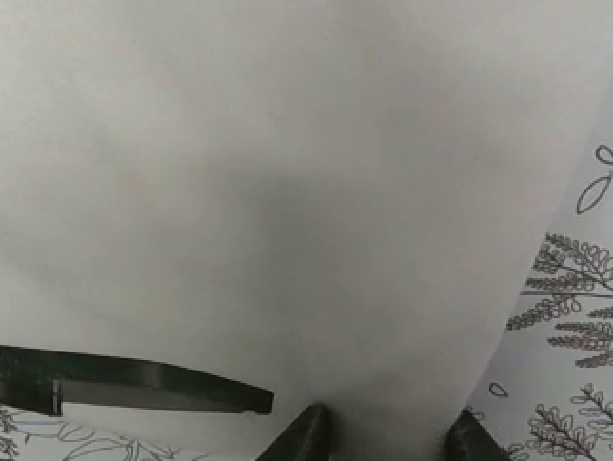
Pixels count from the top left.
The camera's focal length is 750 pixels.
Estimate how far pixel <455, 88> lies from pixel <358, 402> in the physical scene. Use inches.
Around 2.5 inches

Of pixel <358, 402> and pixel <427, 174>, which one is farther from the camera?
Pixel <358, 402>

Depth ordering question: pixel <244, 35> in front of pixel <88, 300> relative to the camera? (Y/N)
Y

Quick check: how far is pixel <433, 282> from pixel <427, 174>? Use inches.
Around 0.8 inches

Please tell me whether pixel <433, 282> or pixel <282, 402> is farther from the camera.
Pixel <282, 402>

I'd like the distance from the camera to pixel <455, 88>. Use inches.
Around 4.4 inches

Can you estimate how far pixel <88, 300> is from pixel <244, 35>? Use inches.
Around 2.3 inches

